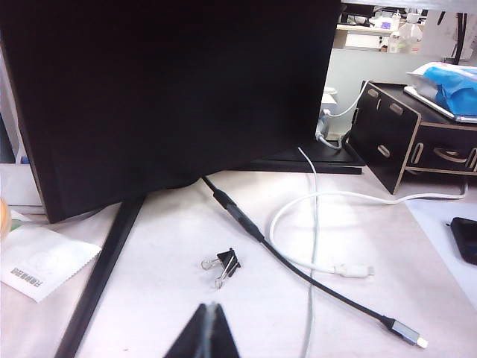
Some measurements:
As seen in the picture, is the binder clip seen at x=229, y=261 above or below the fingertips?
above
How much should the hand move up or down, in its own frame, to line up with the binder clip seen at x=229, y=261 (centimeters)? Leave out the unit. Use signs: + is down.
14.2
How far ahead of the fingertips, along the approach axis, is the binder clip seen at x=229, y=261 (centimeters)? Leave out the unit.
17.6
